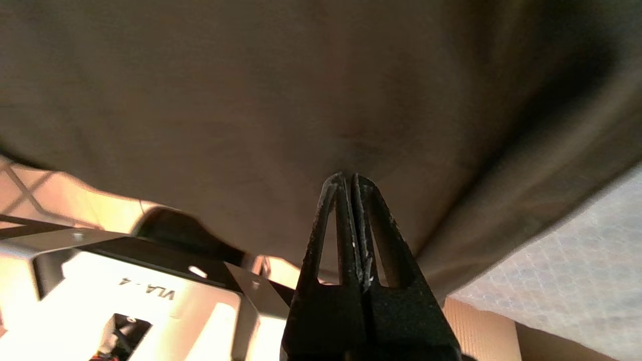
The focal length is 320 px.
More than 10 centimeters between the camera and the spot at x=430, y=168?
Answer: yes
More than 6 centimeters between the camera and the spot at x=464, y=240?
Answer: yes
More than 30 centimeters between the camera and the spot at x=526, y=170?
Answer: no
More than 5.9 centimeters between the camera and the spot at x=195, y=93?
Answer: yes
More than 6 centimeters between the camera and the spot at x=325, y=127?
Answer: yes
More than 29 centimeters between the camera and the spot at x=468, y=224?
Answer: no
